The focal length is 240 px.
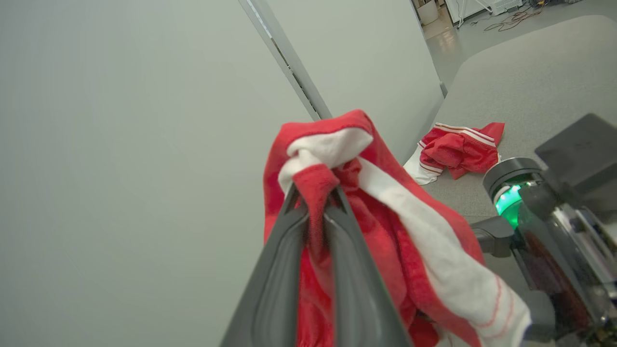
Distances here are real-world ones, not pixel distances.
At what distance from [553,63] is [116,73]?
1.108 metres

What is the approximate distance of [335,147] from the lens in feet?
0.314

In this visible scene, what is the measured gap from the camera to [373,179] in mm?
108

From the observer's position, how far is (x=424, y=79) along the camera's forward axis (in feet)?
4.145

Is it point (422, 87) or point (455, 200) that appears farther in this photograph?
point (422, 87)

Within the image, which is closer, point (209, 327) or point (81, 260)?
point (81, 260)

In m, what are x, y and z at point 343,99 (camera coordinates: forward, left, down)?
(0.870, -0.130, -0.246)

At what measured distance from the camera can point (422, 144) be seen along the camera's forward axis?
631mm

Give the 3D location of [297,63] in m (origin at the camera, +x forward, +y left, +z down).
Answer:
(0.741, 0.037, -0.322)

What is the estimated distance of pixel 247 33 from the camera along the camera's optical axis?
0.615m

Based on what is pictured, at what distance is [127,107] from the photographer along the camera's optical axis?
44.1 centimetres

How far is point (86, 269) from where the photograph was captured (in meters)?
0.391

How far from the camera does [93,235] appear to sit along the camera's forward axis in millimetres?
401

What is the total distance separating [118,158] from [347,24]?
0.875 m

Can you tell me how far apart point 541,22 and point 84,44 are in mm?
3150

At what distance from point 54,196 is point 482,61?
135.6 cm
